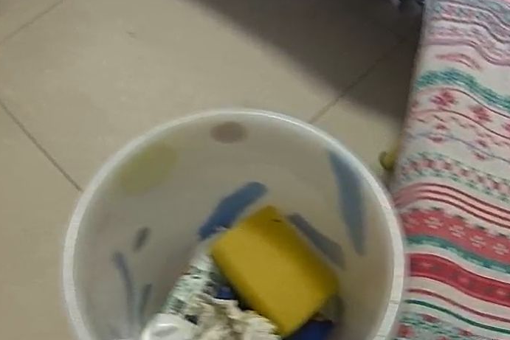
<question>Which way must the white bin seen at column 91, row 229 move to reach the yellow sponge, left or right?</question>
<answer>Right.</answer>
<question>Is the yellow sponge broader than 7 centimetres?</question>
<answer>Yes.</answer>
